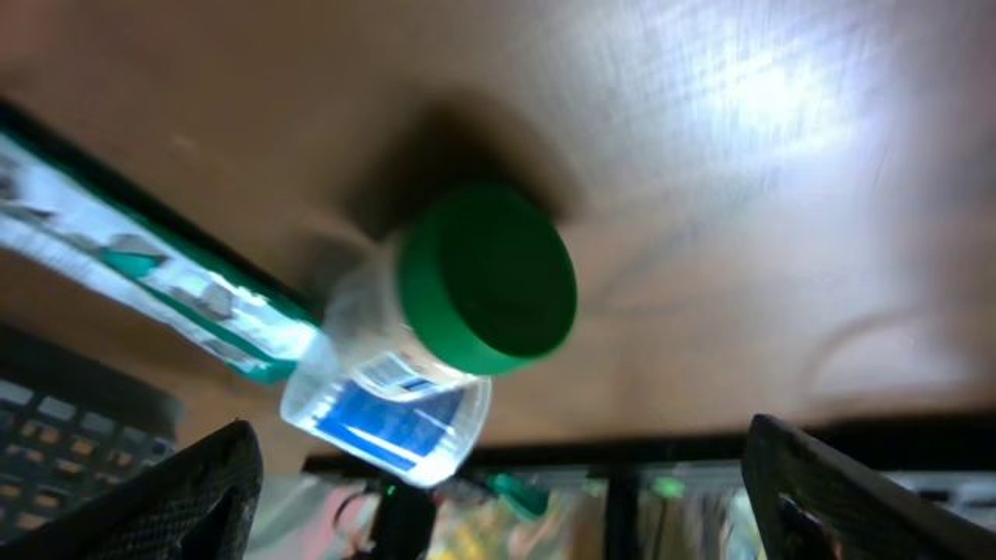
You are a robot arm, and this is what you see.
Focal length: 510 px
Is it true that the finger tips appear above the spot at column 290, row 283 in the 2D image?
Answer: No.
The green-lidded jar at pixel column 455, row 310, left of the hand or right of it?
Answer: Left, that's it.
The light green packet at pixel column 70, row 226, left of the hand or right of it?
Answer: Left, that's it.
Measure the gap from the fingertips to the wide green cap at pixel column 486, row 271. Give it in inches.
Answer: 3.4 in from the fingertips.
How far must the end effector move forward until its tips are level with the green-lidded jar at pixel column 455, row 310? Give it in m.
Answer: I'd say 0.070 m.
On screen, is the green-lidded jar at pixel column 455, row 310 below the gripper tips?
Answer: No.
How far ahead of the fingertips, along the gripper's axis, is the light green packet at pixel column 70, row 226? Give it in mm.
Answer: Roughly 159 mm ahead of the tips.
